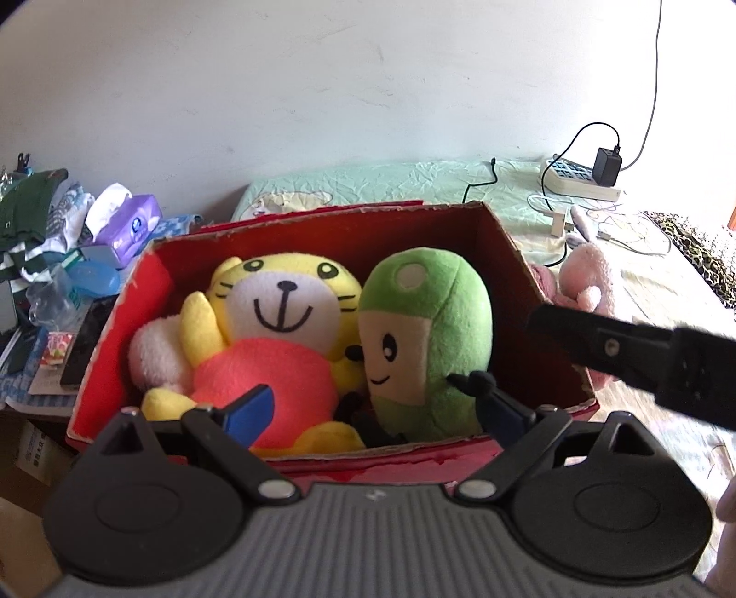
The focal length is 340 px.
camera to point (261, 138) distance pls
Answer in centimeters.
55.9 centimeters.
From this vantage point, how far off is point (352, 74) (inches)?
19.5 inches.
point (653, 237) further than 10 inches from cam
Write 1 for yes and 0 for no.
1
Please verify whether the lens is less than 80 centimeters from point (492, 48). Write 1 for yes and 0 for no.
1
